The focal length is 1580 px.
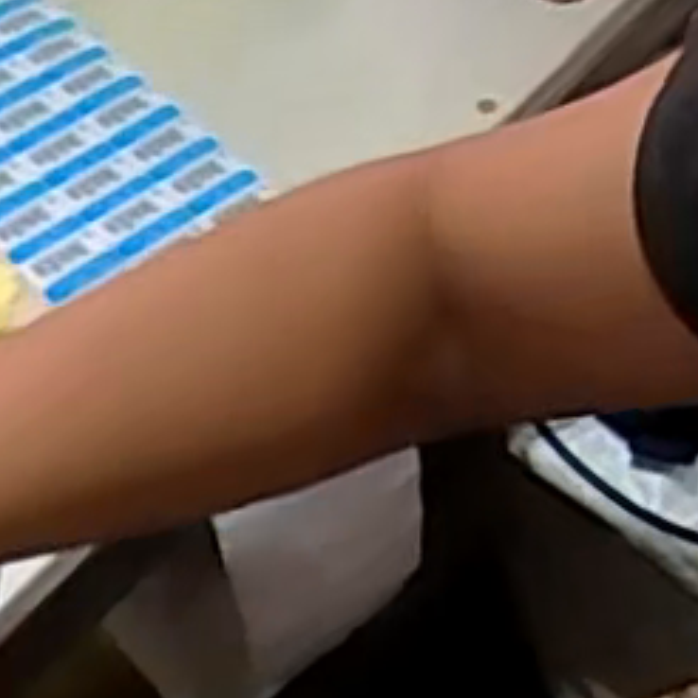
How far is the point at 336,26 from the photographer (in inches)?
29.34

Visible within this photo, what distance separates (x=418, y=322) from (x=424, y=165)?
49 millimetres

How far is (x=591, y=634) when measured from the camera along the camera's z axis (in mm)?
902

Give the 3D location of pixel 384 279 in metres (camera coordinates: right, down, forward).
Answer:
(0.010, -0.020, 0.458)

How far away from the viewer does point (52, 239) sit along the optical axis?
63.7cm

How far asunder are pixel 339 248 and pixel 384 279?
1.6 cm

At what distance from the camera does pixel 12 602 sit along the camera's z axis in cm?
54.0

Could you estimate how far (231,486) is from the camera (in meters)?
0.468

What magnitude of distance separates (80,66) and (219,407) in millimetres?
297

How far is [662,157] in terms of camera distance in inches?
14.79

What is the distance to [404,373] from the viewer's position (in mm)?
463

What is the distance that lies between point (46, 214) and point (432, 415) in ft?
0.775

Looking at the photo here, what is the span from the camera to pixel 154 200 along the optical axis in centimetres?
65.1

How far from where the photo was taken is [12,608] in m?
0.540

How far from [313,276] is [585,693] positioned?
1.817ft

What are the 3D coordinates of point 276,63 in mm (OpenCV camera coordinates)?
(-34, -136, 743)

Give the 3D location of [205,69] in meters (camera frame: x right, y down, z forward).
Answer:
(-0.067, -0.131, 0.729)
